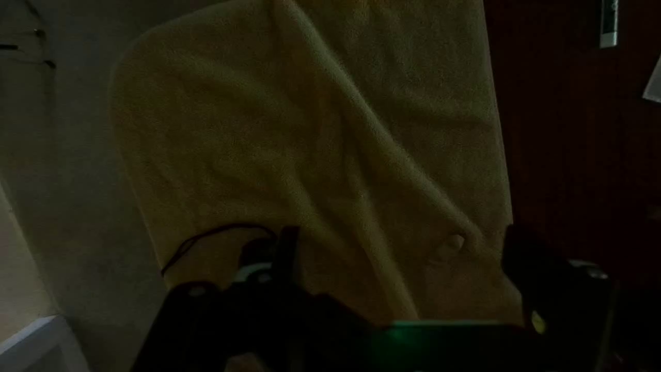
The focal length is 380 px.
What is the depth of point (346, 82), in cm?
55.5
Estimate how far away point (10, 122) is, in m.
1.570
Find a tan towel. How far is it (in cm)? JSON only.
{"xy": [303, 112], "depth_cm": 58.3}
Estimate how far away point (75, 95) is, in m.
1.505
